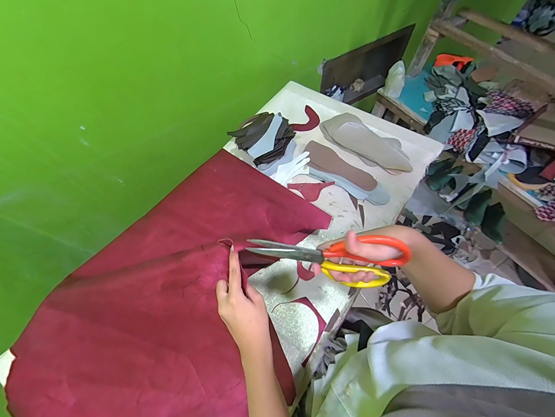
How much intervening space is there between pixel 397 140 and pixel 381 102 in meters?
0.465

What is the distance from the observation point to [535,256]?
105.7cm

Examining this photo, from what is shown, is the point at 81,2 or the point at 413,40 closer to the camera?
the point at 81,2

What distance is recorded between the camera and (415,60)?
3.346 feet

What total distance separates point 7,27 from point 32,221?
787mm

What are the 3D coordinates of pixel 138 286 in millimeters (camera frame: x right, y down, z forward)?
(-263, 148, 444)

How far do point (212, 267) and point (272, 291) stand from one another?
0.237 m

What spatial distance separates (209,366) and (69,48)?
0.957m

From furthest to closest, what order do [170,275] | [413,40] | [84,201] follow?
[413,40], [84,201], [170,275]

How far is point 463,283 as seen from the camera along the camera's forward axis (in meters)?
0.348

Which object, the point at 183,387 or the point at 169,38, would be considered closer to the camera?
the point at 183,387

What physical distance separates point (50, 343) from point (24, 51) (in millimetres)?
763

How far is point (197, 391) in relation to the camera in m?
0.488

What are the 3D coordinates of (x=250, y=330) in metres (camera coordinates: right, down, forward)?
(-0.039, 0.171, 0.329)

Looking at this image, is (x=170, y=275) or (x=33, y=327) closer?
(x=170, y=275)

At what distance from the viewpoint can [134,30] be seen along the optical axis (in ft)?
2.435

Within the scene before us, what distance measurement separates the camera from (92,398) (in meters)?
0.490

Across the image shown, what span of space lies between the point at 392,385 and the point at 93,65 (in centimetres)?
108.6

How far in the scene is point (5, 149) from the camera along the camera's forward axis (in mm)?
783

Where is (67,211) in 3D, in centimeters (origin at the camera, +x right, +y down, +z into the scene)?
(-97.9, 1.3, 109.3)

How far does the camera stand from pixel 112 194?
114.6 centimetres

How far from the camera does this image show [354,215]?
678mm

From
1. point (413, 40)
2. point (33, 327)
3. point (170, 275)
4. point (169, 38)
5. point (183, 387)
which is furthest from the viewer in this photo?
point (413, 40)
